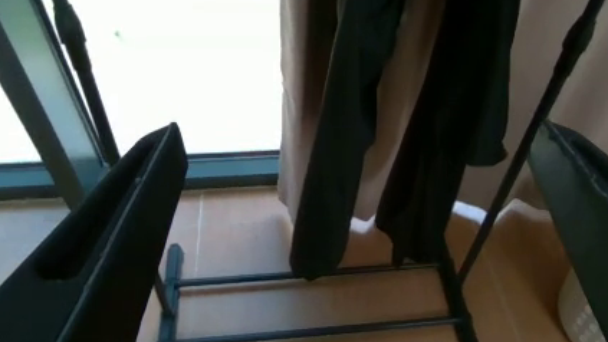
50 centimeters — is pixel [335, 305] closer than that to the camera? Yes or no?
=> no
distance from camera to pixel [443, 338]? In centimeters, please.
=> 121
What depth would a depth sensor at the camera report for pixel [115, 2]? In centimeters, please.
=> 120
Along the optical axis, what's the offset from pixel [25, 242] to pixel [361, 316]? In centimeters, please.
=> -22
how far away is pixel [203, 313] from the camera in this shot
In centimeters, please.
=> 126
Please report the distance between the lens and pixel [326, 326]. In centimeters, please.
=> 122
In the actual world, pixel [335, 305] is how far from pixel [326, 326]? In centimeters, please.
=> 7
